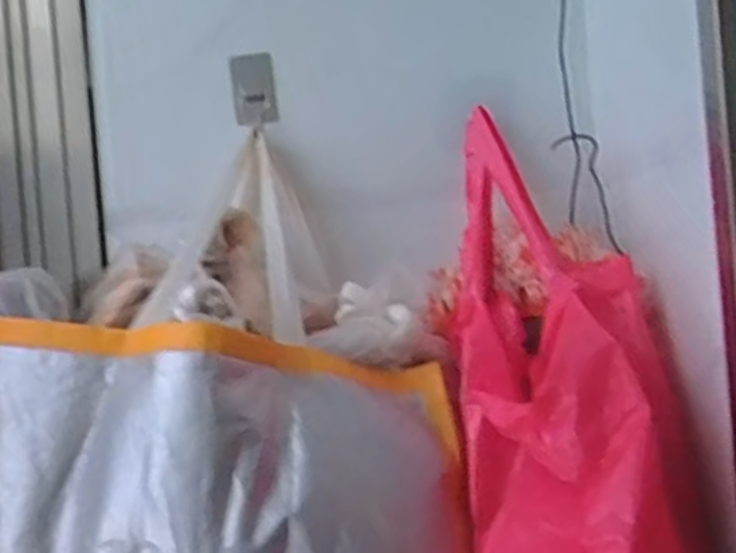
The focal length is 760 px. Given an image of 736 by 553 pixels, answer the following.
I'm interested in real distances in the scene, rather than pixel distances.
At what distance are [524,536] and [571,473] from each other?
40 millimetres

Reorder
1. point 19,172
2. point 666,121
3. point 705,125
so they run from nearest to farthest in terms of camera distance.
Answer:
point 705,125
point 666,121
point 19,172

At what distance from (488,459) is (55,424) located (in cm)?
23.4

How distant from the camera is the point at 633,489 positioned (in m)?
0.343

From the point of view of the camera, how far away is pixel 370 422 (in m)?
0.425

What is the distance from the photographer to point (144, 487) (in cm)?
37.7

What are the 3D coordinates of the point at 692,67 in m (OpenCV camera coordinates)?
(0.157, -0.101, 0.366)

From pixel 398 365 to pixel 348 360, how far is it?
0.030 metres

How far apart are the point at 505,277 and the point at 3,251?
0.349 m

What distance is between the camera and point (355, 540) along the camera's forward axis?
0.386 m

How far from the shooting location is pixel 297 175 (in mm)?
513

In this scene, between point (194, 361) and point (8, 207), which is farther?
point (8, 207)

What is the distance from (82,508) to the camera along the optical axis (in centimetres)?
38.5

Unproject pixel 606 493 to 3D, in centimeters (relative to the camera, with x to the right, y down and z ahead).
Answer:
(11.1, 10.1, 35.3)

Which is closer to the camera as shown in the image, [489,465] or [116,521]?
[116,521]

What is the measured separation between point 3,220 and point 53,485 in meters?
0.225

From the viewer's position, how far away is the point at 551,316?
0.408m

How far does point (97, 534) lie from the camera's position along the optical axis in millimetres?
377

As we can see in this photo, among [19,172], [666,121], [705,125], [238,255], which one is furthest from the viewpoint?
[19,172]

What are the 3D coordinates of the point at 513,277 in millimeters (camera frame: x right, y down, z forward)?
(92, 0, 479)

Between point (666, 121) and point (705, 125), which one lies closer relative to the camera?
point (705, 125)

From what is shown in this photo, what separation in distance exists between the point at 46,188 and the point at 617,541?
430 mm

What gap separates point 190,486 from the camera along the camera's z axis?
0.375 m
